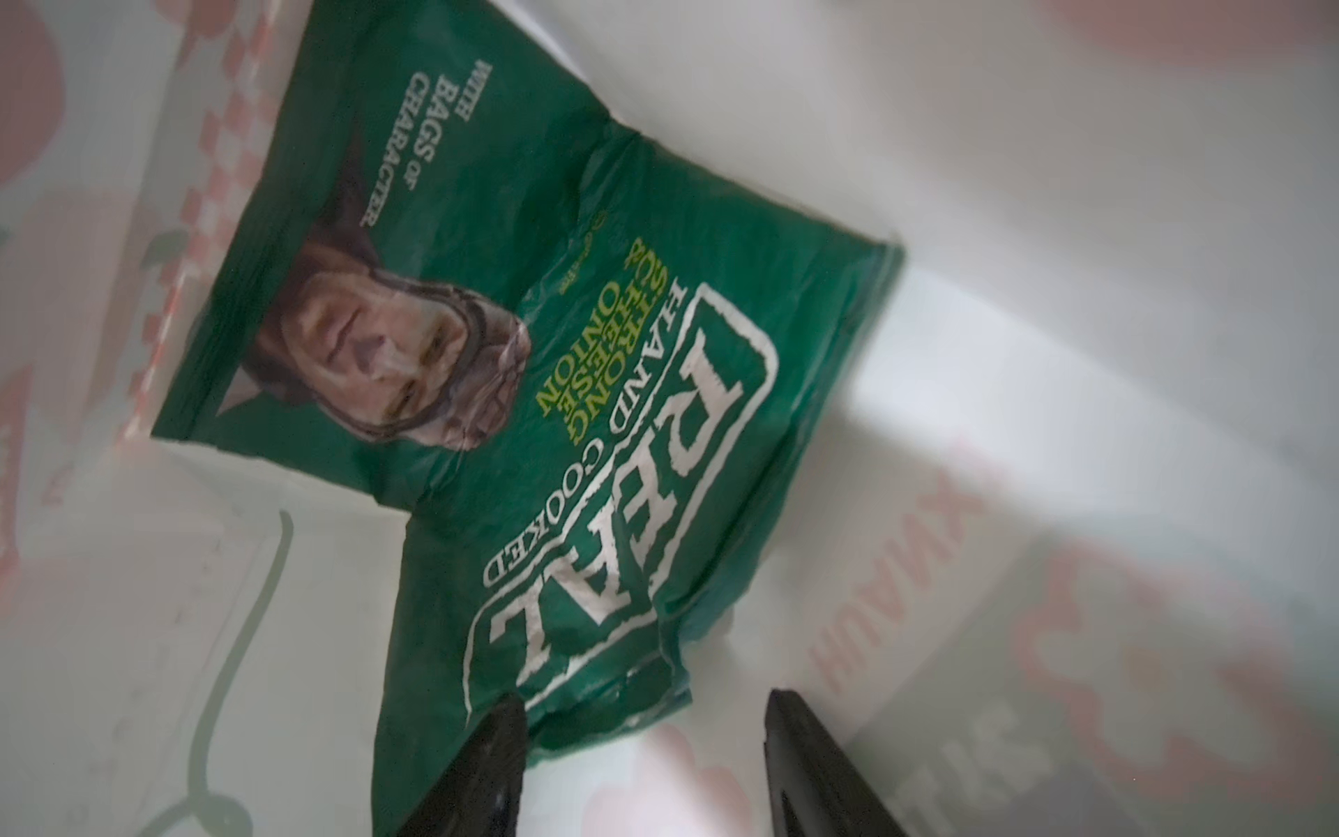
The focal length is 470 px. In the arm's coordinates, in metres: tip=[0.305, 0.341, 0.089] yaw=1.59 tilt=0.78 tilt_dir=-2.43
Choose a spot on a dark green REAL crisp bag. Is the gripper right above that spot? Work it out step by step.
Dark green REAL crisp bag: at (518, 326)
Where the gripper would land: (756, 633)
Gap right in the picture ≈ -0.093 m
Gap up in the picture ≈ 0.110 m
Picture right, in the arm's axes = (cos(yaw), sin(yaw)) = (cos(1.59), sin(1.59)) = (-0.019, 1.000)
Picture up, in the arm's axes = (-sin(yaw), cos(yaw)) = (-1.000, -0.019)
Move = gap right × picture right + gap up × picture up = -0.093 × (-0.019, 1.000) + 0.110 × (-1.000, -0.019) = (-0.108, -0.095) m
New position = tip + move = (0.305, 0.341) + (-0.108, -0.095) = (0.197, 0.246) m
Length of the move = √((-0.108)² + (-0.095)²) = 0.144 m
Lined up (within 0.02 m)? 0.144 ≥ 0.02, so no
